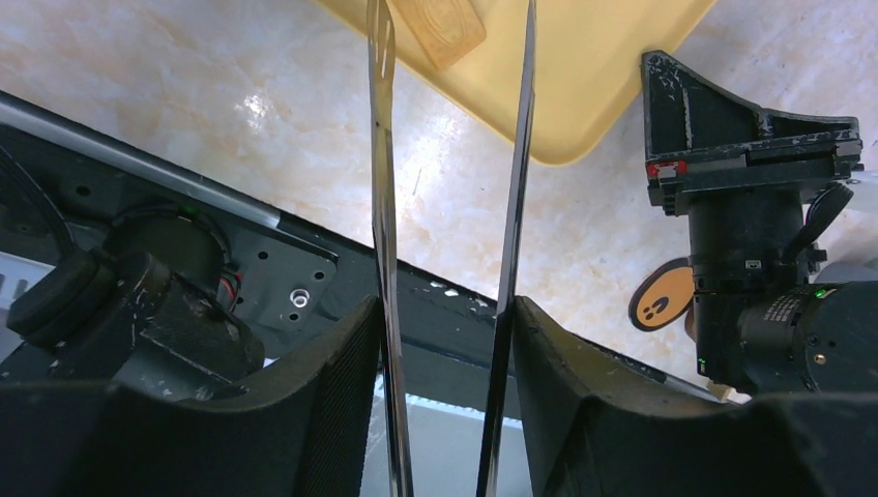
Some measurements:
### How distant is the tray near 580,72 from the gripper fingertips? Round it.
21 centimeters.

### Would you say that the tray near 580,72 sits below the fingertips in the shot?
No.

